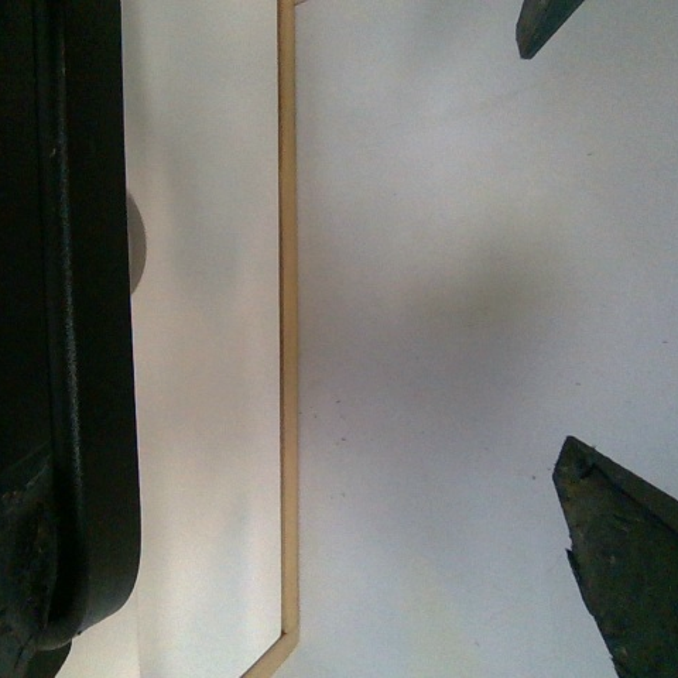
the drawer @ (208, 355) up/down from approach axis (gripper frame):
3 centimeters down
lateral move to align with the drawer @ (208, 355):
3 centimeters to the left
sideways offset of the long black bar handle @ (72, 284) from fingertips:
4 centimeters to the left
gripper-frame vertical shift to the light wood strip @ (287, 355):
6 centimeters down
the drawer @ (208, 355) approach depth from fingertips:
9 centimeters
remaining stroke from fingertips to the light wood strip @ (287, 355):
13 centimeters
